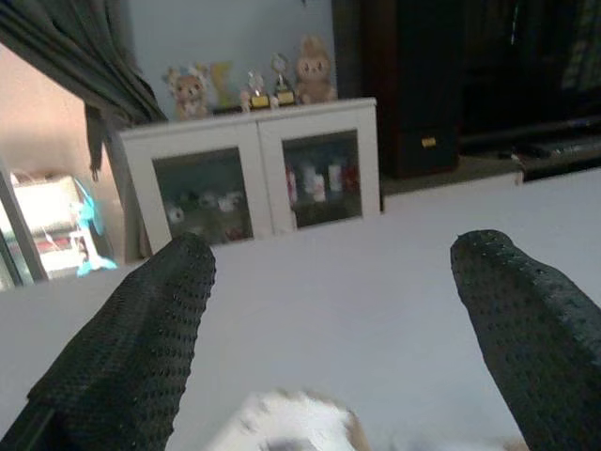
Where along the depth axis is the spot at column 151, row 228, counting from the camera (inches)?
39.6in
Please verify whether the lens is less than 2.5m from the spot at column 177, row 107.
Yes
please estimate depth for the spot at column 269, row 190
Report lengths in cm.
105.9cm
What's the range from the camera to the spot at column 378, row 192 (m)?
1.148m
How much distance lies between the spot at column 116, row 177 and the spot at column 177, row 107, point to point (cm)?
31.4cm
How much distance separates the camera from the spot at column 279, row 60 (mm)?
1190mm
